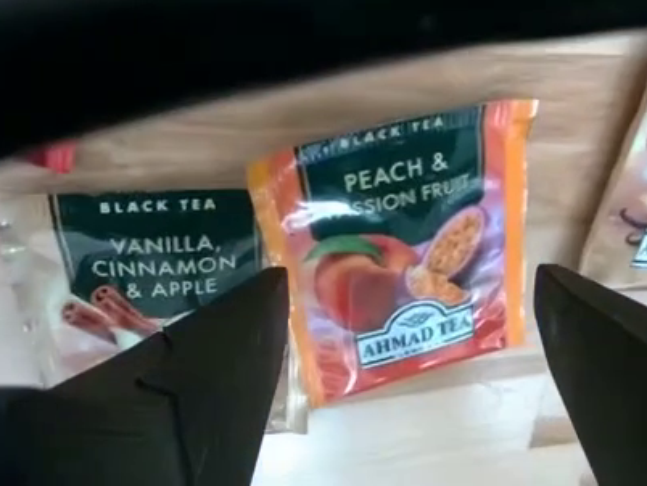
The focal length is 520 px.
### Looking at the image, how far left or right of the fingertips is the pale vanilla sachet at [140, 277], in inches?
Looks like 2.5 inches to the left.

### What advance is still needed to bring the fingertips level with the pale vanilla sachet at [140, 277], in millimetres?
It's 11 millimetres.

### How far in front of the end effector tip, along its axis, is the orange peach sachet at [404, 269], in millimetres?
Estimated 23 millimetres.

